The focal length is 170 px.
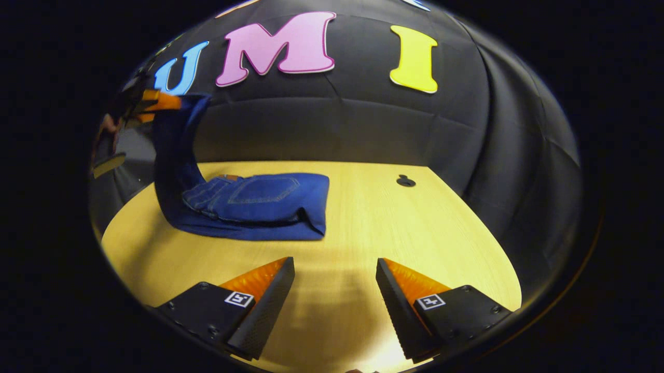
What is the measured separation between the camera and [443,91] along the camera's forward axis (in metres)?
0.331

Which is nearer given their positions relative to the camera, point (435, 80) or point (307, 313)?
point (307, 313)

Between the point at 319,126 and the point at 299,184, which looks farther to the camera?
the point at 319,126

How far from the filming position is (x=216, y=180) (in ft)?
1.096

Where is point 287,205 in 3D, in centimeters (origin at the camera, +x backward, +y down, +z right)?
(-25.1, 2.6, -7.2)

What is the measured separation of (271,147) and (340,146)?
221 mm

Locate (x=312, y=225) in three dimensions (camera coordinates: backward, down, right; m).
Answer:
(-0.250, 0.062, -0.032)

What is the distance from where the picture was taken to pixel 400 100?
372mm

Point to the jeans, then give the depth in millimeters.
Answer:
(259,204), 257 millimeters

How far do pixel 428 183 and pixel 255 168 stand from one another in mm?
521

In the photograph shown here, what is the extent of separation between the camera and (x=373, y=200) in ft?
1.114

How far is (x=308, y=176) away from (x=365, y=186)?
0.454ft

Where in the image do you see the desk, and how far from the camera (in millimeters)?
[395, 228], 260 millimeters

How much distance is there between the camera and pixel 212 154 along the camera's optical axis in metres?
0.507

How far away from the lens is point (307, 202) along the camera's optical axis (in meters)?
0.250

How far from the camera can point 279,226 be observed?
0.247 m

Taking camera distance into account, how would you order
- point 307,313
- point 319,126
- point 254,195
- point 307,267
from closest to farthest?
point 307,313
point 307,267
point 254,195
point 319,126

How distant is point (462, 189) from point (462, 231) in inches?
15.87

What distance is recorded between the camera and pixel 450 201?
0.322 meters
